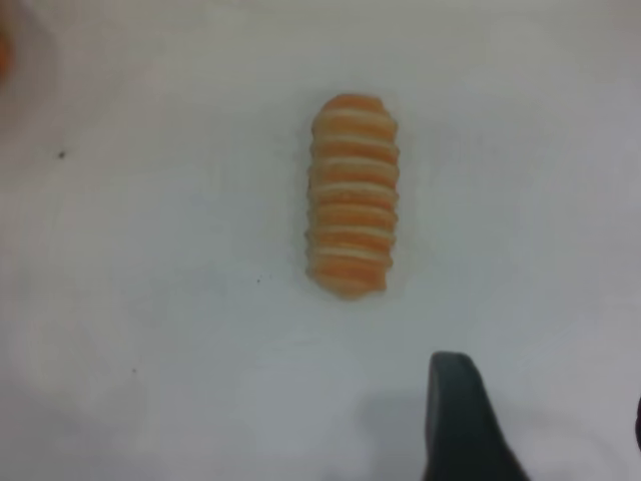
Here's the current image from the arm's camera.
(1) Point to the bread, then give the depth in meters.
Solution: (350, 195), 0.405 meters
